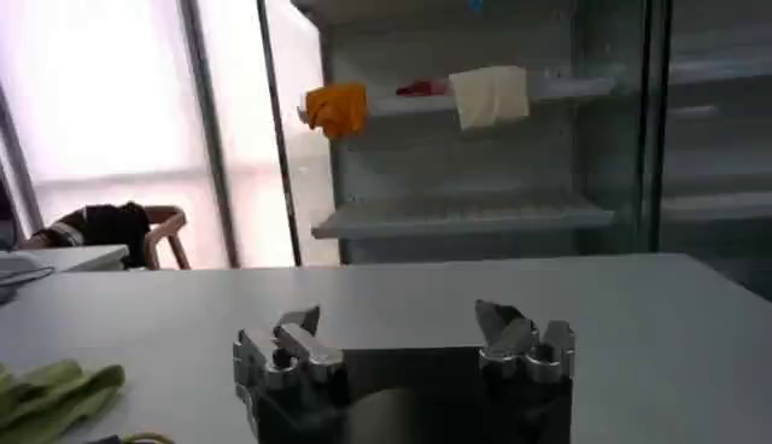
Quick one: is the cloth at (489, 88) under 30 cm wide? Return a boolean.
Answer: True
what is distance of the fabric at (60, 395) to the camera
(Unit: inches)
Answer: 13.8 in
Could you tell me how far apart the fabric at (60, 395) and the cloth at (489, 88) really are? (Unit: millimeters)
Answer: 1067 mm
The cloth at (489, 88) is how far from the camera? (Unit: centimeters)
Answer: 108.7 cm
